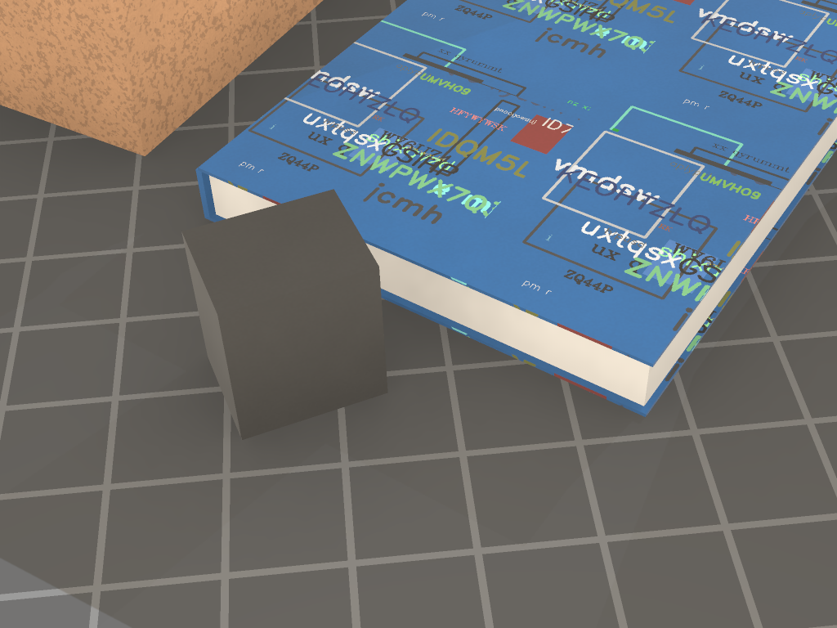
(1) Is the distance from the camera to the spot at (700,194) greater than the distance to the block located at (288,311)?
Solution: Yes
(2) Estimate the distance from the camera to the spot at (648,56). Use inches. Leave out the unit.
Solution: 14.6
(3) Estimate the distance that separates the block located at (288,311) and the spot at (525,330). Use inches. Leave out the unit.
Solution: 2.4
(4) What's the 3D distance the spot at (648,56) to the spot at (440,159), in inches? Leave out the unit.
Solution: 3.0
